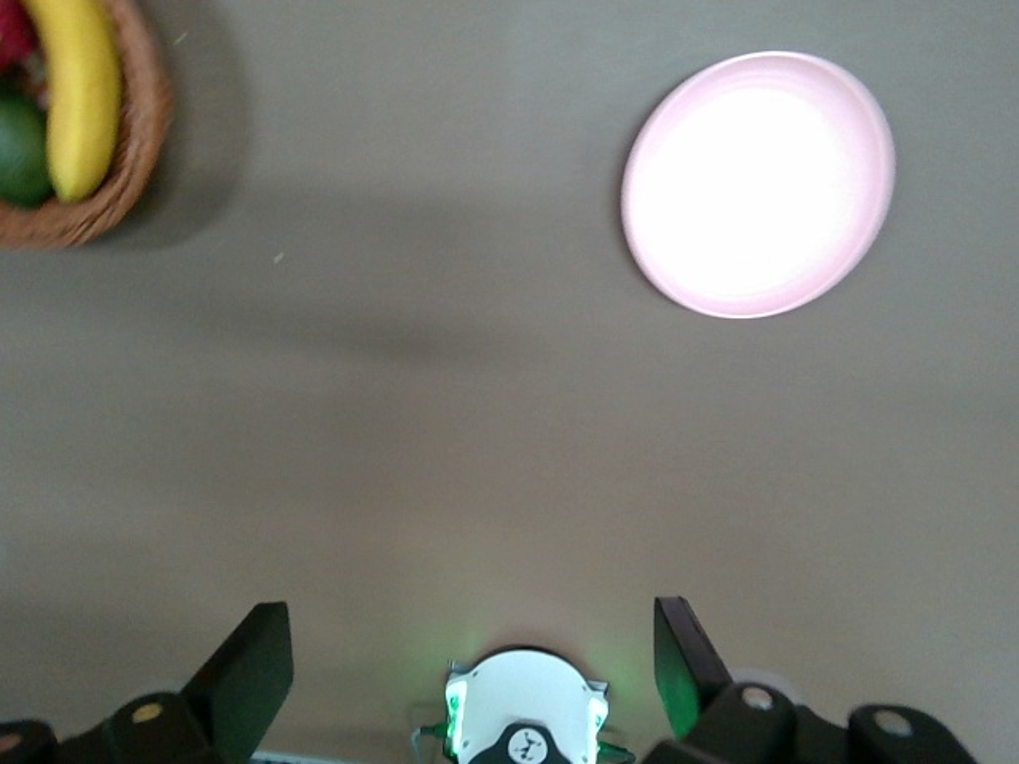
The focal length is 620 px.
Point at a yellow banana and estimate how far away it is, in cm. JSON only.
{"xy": [75, 27], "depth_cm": 42.3}
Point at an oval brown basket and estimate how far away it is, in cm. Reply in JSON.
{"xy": [51, 226], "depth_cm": 48.7}
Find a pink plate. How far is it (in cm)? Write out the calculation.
Position in the image: (758, 182)
Edge pixels: (623, 185), (892, 185)
Size in the image = 892 − 623 = 269 px
Real size ≈ 20.7 cm
Distance = focal length × real size ÷ size in the image = 620 × 20.7 ÷ 269 = 47.7 cm
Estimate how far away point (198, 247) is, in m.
0.545
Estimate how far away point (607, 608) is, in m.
0.669
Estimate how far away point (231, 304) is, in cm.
56.4
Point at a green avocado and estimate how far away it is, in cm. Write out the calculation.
Position in the image: (26, 187)
Edge pixels: (26, 97), (26, 206)
Size in the image = 206 − 97 = 109 px
Real size ≈ 8.0 cm
Distance = focal length × real size ÷ size in the image = 620 × 8.0 ÷ 109 = 45.5 cm
